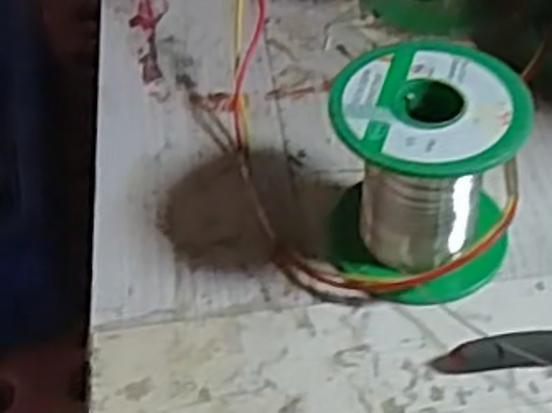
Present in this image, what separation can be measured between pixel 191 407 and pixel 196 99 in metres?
0.16

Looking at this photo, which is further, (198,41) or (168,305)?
(198,41)

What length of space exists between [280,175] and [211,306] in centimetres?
7.3

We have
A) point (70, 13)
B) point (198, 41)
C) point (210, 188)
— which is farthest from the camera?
point (70, 13)

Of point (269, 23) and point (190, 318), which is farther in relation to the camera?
point (269, 23)

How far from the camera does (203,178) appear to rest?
39.5 centimetres

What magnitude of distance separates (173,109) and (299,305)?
5.03 inches

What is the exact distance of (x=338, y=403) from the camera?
320 millimetres

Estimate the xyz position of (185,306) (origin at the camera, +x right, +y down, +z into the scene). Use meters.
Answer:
(-0.033, 0.037, 0.351)

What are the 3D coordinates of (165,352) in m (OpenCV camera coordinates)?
(-0.039, 0.052, 0.339)

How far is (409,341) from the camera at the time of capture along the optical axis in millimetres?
335

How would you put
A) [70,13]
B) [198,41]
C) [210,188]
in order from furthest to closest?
[70,13] > [198,41] > [210,188]

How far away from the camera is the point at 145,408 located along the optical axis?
0.32 m

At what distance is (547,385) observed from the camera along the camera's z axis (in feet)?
1.05

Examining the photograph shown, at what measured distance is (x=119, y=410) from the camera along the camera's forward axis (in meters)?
0.32

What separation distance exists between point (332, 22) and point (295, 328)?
18.6 cm

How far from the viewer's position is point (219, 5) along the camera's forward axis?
48.1 cm

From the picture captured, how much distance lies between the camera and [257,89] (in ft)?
1.42

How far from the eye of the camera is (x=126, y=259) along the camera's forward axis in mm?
368

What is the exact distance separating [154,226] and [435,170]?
13.2cm

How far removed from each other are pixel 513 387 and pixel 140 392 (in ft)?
0.42

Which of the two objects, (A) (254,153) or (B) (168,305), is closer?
(B) (168,305)

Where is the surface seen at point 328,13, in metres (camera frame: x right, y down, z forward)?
(0.027, -0.098, 0.472)
